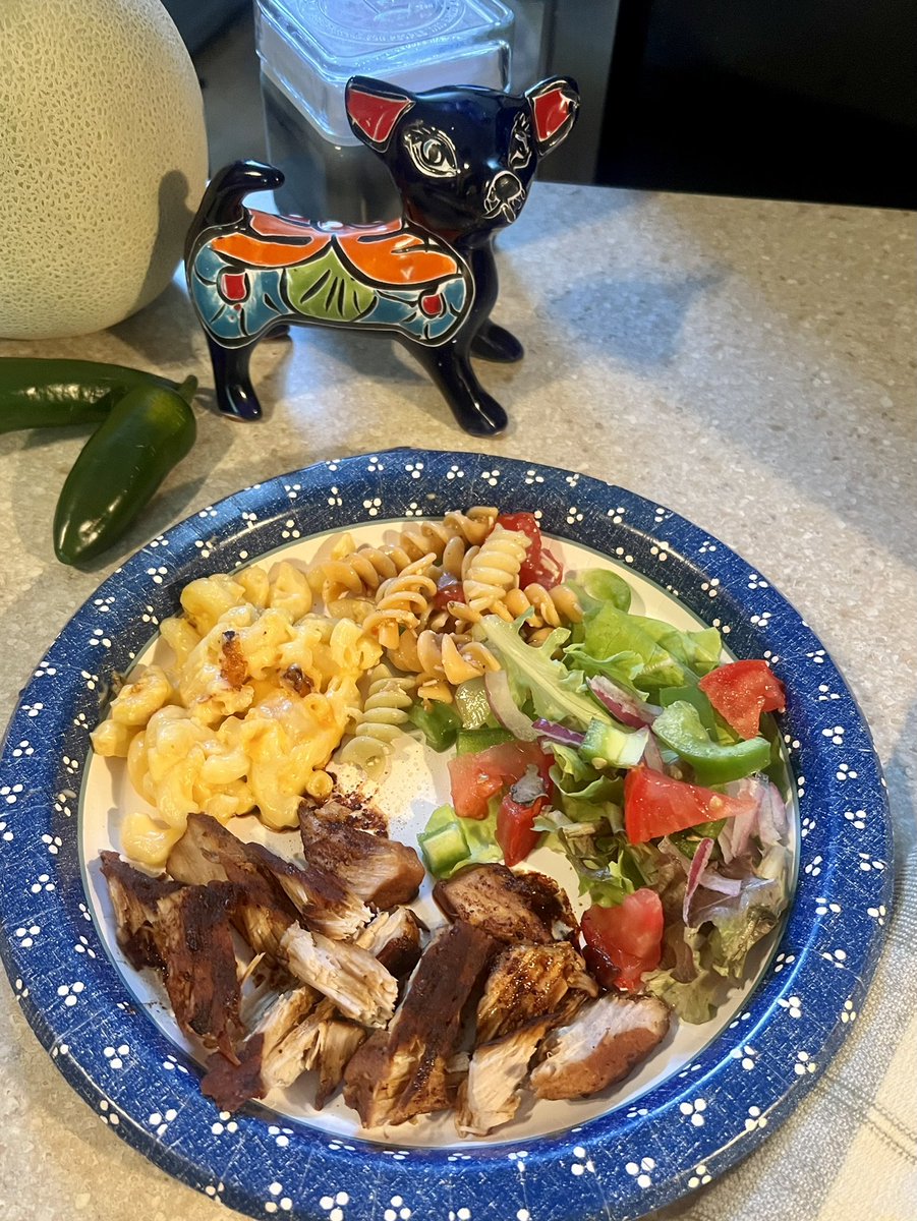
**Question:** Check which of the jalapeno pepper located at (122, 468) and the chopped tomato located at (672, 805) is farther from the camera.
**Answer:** The jalapeno pepper.

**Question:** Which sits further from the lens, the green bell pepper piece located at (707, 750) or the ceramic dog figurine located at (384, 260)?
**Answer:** The ceramic dog figurine.

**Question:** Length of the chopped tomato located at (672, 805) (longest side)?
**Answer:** Around 3.6 centimeters.

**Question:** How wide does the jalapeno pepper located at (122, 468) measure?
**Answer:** Around 2.9 centimeters.

